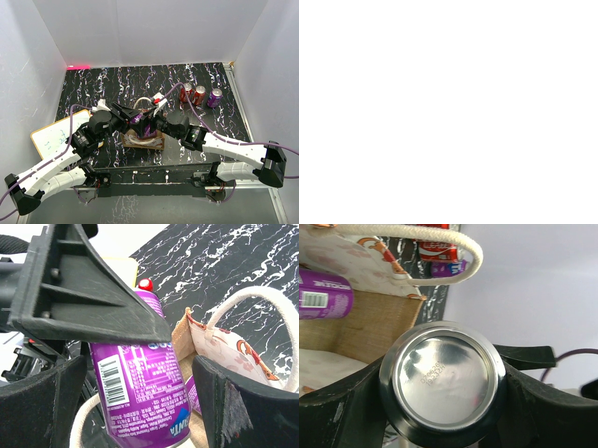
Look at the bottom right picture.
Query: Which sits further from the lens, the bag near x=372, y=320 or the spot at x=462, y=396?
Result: bag near x=372, y=320
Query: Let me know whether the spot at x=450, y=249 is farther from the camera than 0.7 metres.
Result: No
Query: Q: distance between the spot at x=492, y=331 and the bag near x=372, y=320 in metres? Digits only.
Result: 0.54
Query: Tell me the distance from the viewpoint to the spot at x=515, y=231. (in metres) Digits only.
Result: 0.79
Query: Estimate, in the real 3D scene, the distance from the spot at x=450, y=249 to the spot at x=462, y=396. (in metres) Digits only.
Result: 0.46
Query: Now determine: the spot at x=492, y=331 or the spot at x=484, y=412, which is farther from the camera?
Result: spot at x=492, y=331
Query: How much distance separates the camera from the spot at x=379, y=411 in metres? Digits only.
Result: 0.11
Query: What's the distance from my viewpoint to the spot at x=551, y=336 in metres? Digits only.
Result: 0.71
